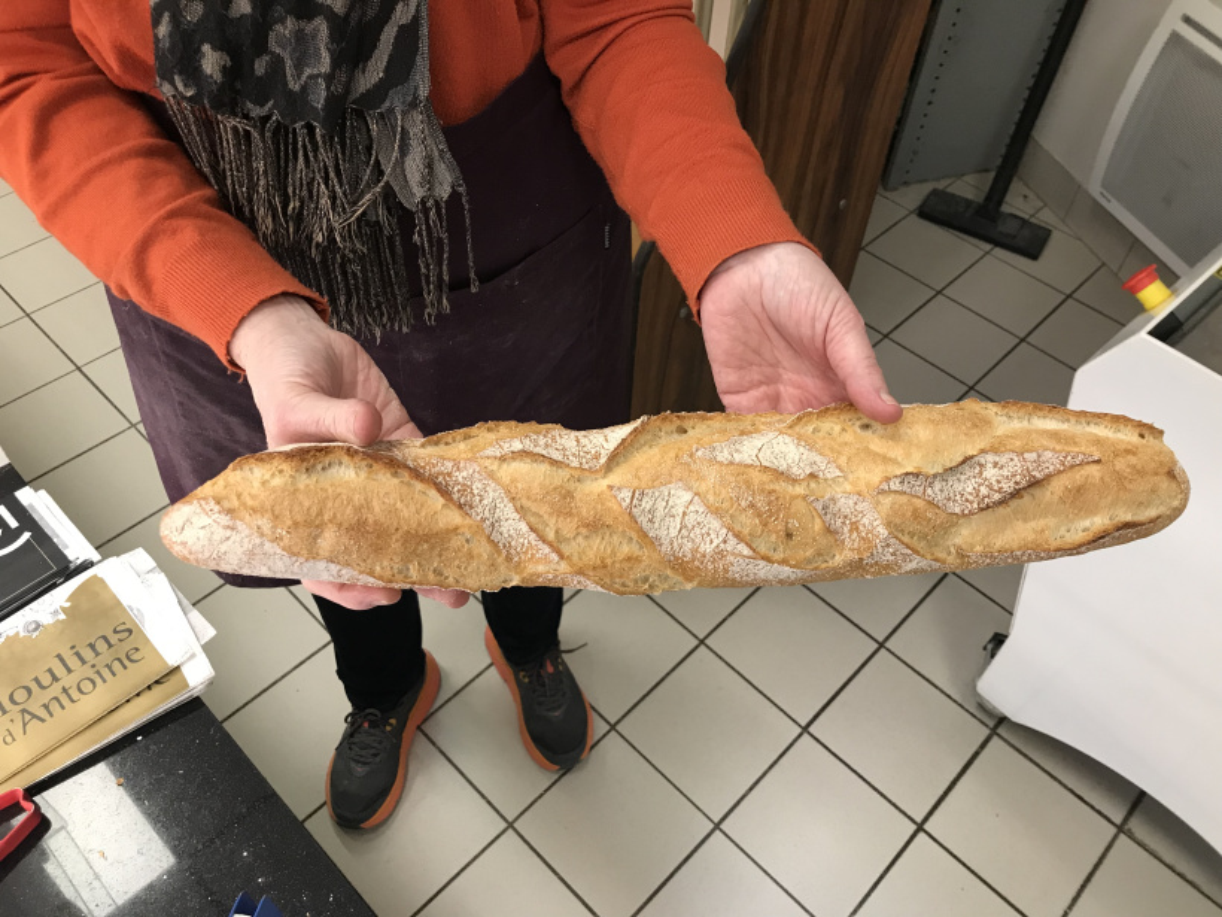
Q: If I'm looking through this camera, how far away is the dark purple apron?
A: 702 mm
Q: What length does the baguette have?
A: 624 mm
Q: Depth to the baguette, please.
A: 615 mm
